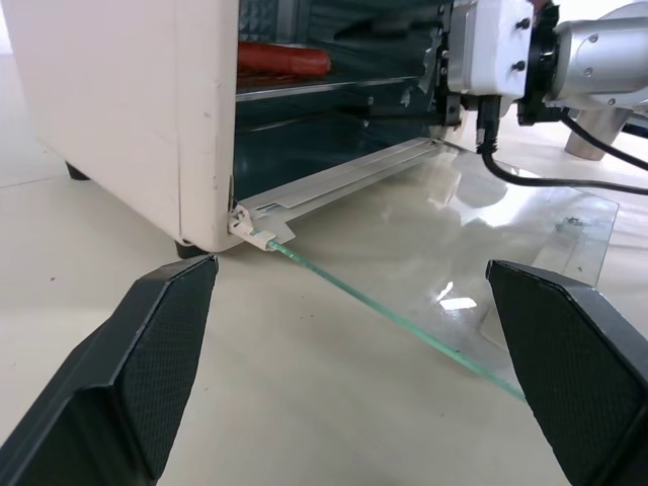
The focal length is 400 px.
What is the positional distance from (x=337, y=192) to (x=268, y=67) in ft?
0.429

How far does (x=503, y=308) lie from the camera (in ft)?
0.311

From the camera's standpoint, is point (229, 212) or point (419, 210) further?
point (419, 210)

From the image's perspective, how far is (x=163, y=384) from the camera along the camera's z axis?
0.070 metres

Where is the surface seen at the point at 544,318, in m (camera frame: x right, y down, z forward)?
(0.043, 0.015, 0.078)

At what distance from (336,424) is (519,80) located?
210mm

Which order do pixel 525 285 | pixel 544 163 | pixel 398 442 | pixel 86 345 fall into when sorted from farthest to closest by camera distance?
pixel 544 163 → pixel 398 442 → pixel 525 285 → pixel 86 345

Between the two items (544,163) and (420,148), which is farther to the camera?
(544,163)

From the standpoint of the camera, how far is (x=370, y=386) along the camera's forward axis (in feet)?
0.542

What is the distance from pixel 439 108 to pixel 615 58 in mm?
98

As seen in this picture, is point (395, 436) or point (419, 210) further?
point (419, 210)

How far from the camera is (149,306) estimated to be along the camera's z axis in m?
0.069

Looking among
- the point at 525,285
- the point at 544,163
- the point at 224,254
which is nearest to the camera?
the point at 525,285

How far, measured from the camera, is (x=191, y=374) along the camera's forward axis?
3.23 inches

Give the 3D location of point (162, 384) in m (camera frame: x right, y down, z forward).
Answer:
(-0.028, 0.025, 0.069)

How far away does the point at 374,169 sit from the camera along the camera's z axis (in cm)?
24.5

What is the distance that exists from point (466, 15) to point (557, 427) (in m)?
0.216

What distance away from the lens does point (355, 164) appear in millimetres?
250

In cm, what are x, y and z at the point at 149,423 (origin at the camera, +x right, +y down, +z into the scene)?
(-2.9, 3.0, 6.5)

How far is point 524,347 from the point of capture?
8.4cm

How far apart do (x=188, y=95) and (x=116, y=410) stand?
0.465ft

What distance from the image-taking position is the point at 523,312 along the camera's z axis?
0.281 feet

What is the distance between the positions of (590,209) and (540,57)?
163mm
